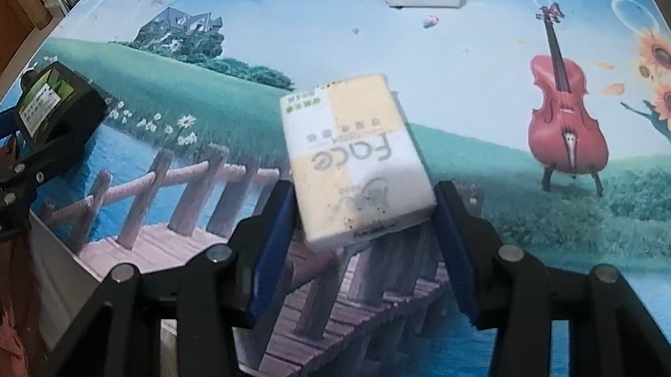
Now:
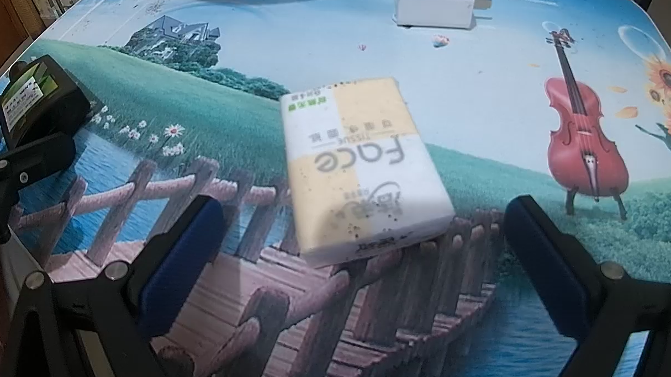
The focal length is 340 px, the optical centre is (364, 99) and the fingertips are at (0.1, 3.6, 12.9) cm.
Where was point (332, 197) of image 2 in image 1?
[328, 193]
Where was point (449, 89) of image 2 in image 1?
[436, 71]
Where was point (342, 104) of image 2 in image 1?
[334, 104]
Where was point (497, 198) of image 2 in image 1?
[476, 173]
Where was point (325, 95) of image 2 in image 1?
[319, 95]
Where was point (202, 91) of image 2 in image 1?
[210, 81]
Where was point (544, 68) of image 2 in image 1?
[531, 45]
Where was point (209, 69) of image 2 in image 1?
[214, 59]
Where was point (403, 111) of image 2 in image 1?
[390, 107]
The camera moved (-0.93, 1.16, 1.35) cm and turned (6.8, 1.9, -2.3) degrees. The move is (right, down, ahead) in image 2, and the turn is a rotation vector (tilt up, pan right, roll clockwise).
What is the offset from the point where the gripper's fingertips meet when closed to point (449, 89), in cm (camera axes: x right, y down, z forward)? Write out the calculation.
Same point in image 1: (436, 71)
Lens distortion: small
Without the rotation = (436, 71) rotated by (-6.8, -1.9, 2.3) degrees = (424, 114)
Parallax in x = 424 - 449 = -25 px
Pixels from centre = 424 - 364 = 60 px
Depth = (focal length * move right - pixels from centre * move ahead) / parallax = (340 * (-0.93) - 60 * 1.35) / (-25) = (-316.2 - 81) / (-25) = -397.2 / (-25) = 15.9 cm
Right of the camera = (x - centre x) * depth / focal length = (449 - 364) * 15.9 / 340 = 4.0 cm
Down from the camera = (y - centre y) * depth / focal length = (89 - 99) * 15.9 / 340 = -0.5 cm
Offset = (right, down, depth) - fingertips = (4.0, -0.5, 15.9) - (0.1, 3.6, 12.9) = (3.9, -4.1, 3.0) cm
Between the fingers? no
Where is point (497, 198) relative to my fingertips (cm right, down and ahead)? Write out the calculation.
Same point in image 1: (476, 173)
Lens distortion: too large to triangulate
Depth ~ 11.9 cm
Right of the camera ~ 5.1 cm
Down from the camera ~ 3.8 cm
Offset = (right, down, depth) - fingertips = (5.1, 3.8, 11.9) - (0.1, 3.6, 12.9) = (5.0, 0.2, -1.0) cm
Between the fingers? maybe
